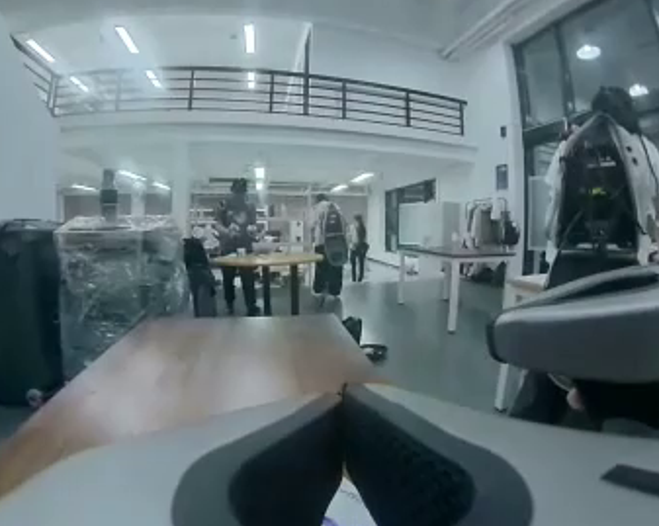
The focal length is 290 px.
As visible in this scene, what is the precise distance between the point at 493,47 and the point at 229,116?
4.978 meters

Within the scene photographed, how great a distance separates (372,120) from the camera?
475.5cm

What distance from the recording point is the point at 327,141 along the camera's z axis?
4509mm

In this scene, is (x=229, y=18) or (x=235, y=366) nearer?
(x=235, y=366)

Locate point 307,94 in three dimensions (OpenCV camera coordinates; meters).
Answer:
(-0.377, -2.848, 4.543)

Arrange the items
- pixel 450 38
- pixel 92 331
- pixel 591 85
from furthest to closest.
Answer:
pixel 450 38, pixel 591 85, pixel 92 331

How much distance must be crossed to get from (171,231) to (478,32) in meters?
5.969

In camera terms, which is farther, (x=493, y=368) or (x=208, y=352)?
(x=493, y=368)

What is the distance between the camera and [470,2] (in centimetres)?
370.1

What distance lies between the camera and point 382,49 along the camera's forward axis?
484.6cm

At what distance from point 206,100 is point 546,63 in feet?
18.644

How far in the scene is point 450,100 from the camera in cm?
516.8

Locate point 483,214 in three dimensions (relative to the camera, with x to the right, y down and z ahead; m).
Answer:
(2.669, -0.826, 4.687)

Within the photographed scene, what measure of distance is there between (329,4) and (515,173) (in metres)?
4.305

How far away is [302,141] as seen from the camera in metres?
4.395

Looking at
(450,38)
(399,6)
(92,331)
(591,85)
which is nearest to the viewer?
(92,331)

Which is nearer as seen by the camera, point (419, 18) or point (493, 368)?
point (493, 368)

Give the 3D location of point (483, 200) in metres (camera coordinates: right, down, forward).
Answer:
(2.851, -1.136, 4.978)

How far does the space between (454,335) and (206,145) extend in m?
4.339

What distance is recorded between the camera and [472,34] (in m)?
4.182

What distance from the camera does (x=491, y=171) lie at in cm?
486.9

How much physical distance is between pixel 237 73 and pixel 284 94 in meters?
0.856

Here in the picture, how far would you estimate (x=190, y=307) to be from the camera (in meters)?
1.644
